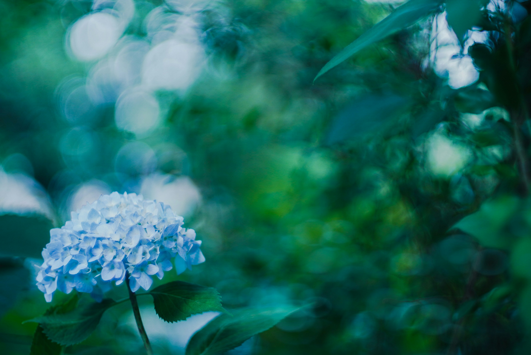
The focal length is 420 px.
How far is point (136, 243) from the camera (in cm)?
37.8
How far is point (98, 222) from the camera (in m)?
0.397
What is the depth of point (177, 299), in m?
0.388
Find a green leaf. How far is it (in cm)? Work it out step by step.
Pixel: (73, 322)
Edges: (44, 333), (116, 302)
Size in pixels = √((116 − 44)² + (333 − 302)²) = 78 px
Actual size ≈ 7.5 cm
Distance from the camera = focal length × actual size / size in pixels = 420 × 7.5 / 78 = 40.4 cm
